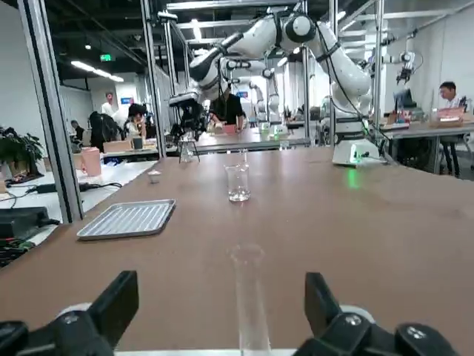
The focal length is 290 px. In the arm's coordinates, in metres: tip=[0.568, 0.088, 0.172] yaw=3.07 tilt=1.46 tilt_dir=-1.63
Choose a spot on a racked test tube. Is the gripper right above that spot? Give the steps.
Racked test tube: at (247, 297)
Going straight down, the gripper lands: below the image
Error right in the image ≈ 0.002 m
Error up in the image ≈ 0.220 m
Image right, in the arm's axes = (cos(yaw), sin(yaw)) = (cos(3.07), sin(3.07)) = (-0.997, 0.072)
Image up, in the arm's axes = (-sin(yaw), cos(yaw)) = (-0.072, -0.997)
Move = error right × image right + error up × image up = 0.002 × (-0.997, 0.072) + 0.220 × (-0.072, -0.997) = (-0.018, -0.219) m
Goal = tip + move = (0.568, 0.088) + (-0.018, -0.219) = (0.550, -0.131) m
Distance to move = √((-0.018)² + (-0.219)²) = 0.220 m
Lined up (within 0.02 m)? 0.220 ≥ 0.02, so no
